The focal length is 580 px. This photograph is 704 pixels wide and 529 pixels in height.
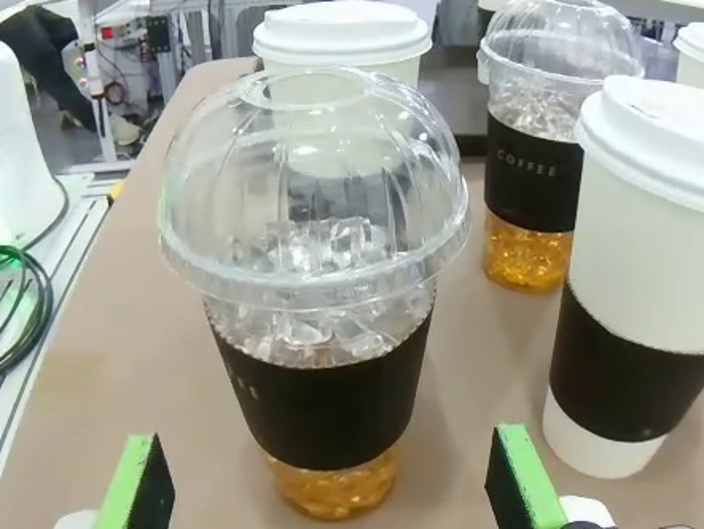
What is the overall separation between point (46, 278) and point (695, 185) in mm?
628

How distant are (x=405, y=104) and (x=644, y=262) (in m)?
0.091

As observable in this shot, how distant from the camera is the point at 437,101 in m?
0.616

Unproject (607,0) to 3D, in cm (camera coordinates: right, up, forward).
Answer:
(80.4, 84.6, 158.4)

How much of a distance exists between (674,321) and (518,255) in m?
0.166

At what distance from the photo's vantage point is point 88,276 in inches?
14.84

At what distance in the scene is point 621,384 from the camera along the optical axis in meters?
0.200

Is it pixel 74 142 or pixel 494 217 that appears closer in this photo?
pixel 494 217

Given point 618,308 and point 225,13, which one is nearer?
point 618,308

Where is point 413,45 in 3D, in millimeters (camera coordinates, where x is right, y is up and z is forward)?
(28, 102, 256)

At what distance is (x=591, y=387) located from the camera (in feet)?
0.697

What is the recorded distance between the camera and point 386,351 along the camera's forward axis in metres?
0.163

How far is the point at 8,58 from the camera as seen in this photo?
0.569 m

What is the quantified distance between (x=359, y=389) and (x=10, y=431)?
0.425 m

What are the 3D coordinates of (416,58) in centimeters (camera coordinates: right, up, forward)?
(2.9, 9.7, 25.9)

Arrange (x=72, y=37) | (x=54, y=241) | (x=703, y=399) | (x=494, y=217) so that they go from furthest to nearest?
(x=72, y=37), (x=54, y=241), (x=494, y=217), (x=703, y=399)

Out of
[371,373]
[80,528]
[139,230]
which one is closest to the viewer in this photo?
[80,528]

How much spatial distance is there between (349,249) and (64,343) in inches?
10.43

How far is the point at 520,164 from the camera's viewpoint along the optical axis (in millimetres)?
297

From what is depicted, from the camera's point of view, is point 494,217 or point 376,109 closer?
point 376,109

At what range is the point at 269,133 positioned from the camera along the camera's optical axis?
14.0 cm

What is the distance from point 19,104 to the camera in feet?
1.981

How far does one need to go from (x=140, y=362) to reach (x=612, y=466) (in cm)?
25.3
